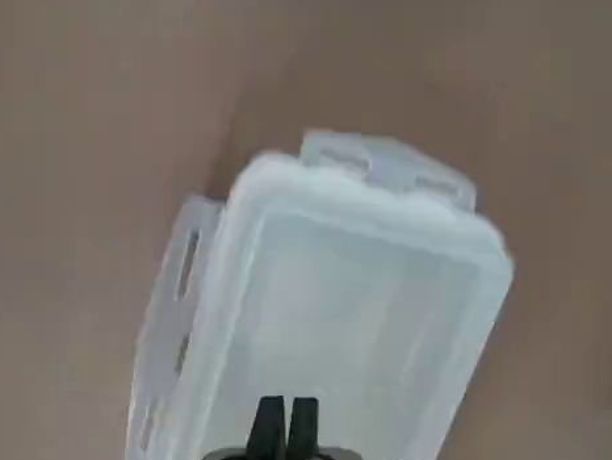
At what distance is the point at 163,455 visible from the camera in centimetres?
27.4

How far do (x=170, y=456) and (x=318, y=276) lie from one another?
0.533 feet

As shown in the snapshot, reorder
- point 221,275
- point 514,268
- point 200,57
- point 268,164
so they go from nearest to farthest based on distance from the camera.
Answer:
point 221,275 → point 268,164 → point 200,57 → point 514,268

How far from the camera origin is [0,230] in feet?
1.14

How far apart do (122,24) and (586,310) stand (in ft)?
1.35

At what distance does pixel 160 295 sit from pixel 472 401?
275 mm

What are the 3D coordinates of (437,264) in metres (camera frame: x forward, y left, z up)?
(0.371, -0.097, -0.026)

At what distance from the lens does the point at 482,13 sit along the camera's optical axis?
1.122 feet

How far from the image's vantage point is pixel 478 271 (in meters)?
0.28

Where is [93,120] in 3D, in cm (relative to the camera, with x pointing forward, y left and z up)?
(33.4, 13.7, 7.1)

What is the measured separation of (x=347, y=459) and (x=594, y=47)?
0.34 meters

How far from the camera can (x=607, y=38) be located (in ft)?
1.17

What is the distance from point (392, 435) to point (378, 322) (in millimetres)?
101

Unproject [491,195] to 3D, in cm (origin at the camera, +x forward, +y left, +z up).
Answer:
(38.0, -14.0, 2.6)

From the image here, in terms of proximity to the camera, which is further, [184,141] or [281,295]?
[281,295]

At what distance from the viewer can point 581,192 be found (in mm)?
387

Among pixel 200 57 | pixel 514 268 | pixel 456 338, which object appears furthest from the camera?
pixel 514 268

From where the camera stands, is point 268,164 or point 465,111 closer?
point 268,164

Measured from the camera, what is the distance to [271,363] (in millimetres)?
396

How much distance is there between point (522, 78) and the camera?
0.36 meters

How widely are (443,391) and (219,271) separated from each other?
0.532 feet

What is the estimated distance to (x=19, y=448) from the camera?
0.39 metres
